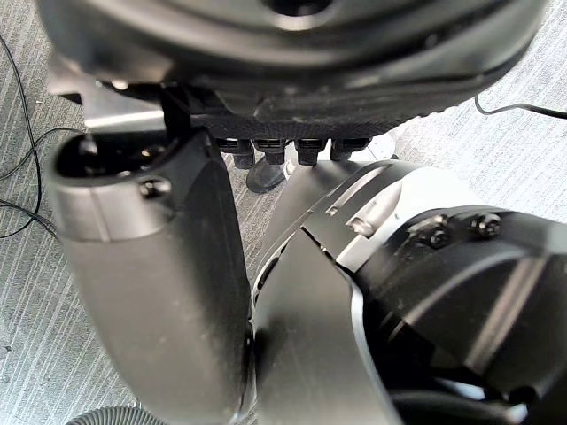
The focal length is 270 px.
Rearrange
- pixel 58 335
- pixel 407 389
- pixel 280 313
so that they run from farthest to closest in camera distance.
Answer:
pixel 58 335 > pixel 280 313 > pixel 407 389

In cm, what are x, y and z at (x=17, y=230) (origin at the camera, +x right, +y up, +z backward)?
(-68.6, -3.6, -66.7)

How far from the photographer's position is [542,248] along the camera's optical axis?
0.09 m

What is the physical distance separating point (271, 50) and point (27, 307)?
1.03 meters

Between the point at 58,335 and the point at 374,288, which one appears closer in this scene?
the point at 374,288

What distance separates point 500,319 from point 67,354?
105.7 cm

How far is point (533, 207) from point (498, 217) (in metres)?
0.75

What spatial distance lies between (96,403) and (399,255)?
1116mm

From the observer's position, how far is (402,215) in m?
0.13

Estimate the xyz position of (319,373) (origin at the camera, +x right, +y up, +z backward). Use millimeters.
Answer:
(8, -44, -75)

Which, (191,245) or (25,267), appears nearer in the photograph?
(191,245)

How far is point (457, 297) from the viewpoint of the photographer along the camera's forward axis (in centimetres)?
9.3

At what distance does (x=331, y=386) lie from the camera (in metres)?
0.07

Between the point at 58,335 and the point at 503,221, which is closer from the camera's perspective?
the point at 503,221

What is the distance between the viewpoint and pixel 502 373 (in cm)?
8.0

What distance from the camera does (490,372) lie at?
0.269 ft

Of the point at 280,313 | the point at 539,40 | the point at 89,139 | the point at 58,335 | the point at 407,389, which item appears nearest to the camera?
the point at 89,139

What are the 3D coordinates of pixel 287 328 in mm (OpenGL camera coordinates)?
(-1, -39, -94)

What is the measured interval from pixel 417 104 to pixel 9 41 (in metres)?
0.87

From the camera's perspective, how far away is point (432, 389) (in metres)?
0.07

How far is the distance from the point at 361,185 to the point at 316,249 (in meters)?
0.05

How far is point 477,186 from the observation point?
0.64m

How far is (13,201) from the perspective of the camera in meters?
0.65
